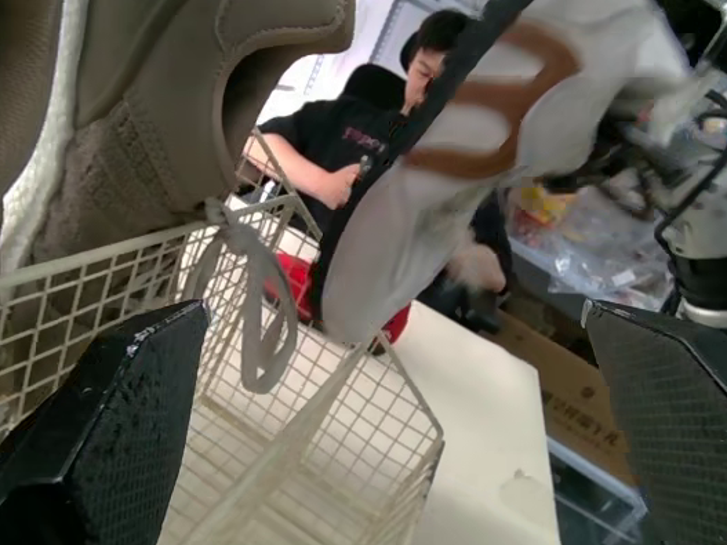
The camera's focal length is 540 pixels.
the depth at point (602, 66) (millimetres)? ~173 millimetres.
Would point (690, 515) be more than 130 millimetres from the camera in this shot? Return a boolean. False
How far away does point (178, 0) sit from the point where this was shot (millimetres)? ~149 millimetres.
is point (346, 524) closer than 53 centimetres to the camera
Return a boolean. True
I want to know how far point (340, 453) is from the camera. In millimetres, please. ~414 millimetres.
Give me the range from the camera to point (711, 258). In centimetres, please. ~34.3 centimetres.
